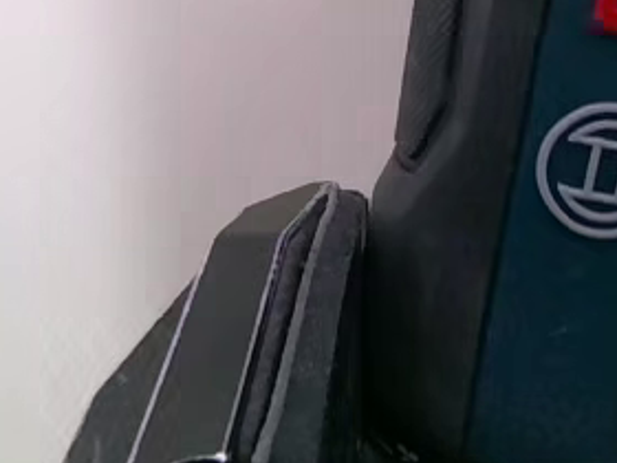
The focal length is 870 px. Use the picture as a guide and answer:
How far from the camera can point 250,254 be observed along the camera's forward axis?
78 millimetres

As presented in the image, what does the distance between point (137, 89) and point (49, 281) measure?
3.9cm

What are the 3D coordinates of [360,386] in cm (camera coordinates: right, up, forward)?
(0.5, -1.4, 8.3)

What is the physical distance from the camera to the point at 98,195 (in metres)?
0.160

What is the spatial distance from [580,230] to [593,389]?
0.049ft

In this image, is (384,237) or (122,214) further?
(122,214)

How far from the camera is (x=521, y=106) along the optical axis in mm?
67

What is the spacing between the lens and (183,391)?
0.215ft

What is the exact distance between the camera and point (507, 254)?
0.071 meters

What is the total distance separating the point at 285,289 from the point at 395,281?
0.011 meters

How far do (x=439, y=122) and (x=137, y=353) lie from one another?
3.0 cm

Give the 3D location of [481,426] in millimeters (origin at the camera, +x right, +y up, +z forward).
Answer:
(15, -17, 78)

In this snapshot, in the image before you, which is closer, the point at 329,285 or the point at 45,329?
the point at 329,285

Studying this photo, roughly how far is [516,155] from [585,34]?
0.036ft

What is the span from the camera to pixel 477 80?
0.068m

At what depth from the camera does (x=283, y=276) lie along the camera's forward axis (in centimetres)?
7.4

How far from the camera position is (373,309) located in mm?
82

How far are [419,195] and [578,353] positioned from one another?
0.019 meters

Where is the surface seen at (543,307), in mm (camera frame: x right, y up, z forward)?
(19, -6, 72)

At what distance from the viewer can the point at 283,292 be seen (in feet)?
0.239
